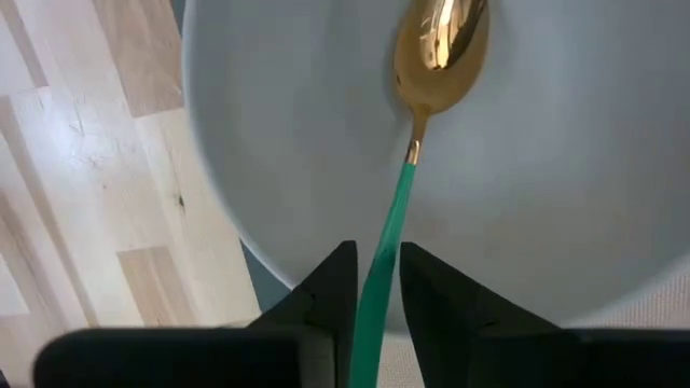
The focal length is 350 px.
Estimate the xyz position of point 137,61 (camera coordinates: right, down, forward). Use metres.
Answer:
(-0.107, -0.069, 0.178)

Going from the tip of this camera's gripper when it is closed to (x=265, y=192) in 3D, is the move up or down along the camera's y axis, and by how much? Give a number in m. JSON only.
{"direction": "up", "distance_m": 0.020}

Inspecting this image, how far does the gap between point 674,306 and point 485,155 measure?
11.8 cm

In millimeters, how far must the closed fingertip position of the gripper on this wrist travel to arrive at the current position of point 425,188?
62

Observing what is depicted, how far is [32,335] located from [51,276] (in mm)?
59

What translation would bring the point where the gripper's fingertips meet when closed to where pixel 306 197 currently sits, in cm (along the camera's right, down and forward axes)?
(-2.5, -1.8, 2.3)

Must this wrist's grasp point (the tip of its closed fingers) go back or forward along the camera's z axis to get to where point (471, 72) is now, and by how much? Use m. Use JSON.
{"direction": "forward", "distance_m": 0.024}

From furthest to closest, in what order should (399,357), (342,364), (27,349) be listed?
(27,349)
(399,357)
(342,364)

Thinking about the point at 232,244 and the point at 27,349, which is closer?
the point at 232,244

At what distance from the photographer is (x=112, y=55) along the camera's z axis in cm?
17.9

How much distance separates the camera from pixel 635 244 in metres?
0.101

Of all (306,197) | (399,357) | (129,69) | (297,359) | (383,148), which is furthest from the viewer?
(399,357)

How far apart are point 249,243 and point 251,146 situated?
0.106ft

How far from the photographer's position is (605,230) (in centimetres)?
10.9

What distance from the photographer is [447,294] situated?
7.0 cm

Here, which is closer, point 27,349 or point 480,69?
point 480,69

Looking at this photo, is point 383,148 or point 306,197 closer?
point 306,197

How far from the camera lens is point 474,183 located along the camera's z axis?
0.154 m

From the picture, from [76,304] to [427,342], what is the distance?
0.844 ft

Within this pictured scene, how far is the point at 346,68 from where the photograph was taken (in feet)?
0.482

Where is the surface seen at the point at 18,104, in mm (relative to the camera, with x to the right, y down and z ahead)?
(-186, -53, 197)

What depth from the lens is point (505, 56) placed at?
0.143 m

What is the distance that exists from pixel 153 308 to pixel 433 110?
209mm

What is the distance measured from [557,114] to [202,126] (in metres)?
0.129

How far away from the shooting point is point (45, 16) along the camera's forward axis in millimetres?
179

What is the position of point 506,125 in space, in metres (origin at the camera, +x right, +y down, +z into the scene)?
(0.068, -0.030, 0.148)

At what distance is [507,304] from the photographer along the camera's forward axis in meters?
0.066
